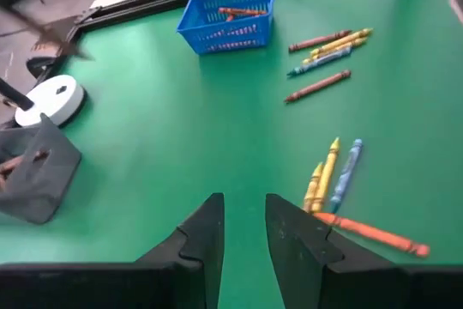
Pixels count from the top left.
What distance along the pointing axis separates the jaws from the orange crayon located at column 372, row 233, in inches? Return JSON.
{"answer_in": 4.2}

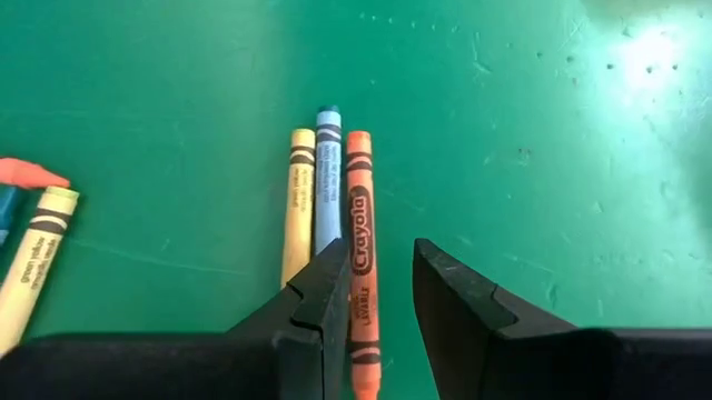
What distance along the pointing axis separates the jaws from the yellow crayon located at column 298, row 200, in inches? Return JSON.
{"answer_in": 0.5}

